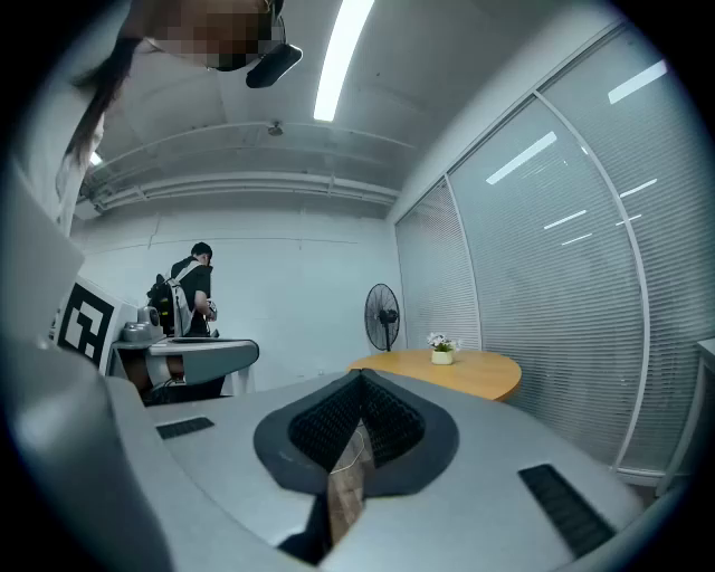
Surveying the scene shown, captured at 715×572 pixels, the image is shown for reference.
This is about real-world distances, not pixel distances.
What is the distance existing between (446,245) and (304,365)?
2.166 meters

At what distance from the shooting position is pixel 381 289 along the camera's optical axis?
201.3cm

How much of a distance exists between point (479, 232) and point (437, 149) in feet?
3.776

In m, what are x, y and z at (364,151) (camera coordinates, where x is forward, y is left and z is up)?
(2.220, -0.069, 2.101)

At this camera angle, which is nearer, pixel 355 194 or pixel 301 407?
pixel 301 407

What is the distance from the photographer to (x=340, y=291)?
7.484 ft

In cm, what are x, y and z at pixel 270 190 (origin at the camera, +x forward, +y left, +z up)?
(193.7, 120.1, 128.7)

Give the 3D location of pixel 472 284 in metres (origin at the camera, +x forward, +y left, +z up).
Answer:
(1.257, -0.930, 0.015)

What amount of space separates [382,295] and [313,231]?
135.8cm

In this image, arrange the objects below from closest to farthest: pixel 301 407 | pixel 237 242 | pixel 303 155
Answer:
1. pixel 301 407
2. pixel 237 242
3. pixel 303 155

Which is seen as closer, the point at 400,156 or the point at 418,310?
the point at 418,310

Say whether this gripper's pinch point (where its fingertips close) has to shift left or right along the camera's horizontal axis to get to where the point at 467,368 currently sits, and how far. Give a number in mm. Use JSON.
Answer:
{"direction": "right", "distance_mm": 584}

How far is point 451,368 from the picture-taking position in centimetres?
80.9

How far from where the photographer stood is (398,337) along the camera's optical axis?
7.306ft

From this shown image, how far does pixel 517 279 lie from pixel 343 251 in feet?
6.720

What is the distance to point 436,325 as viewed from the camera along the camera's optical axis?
1.654 m

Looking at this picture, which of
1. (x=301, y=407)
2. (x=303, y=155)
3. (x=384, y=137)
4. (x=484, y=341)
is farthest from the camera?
(x=303, y=155)

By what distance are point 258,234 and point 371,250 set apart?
5.476ft

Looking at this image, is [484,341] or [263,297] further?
[263,297]

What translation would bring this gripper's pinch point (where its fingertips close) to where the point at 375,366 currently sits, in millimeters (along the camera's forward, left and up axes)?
(876, -104, -448)

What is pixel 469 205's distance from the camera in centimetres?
122.7

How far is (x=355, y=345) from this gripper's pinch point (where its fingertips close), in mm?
2224

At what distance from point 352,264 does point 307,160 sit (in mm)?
1871

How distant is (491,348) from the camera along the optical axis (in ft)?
3.463

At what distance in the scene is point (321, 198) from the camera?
8.155ft

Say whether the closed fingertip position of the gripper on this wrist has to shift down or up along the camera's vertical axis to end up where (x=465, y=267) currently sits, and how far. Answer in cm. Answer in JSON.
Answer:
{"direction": "up", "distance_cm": 21.4}

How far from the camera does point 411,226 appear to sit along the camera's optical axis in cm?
207.1
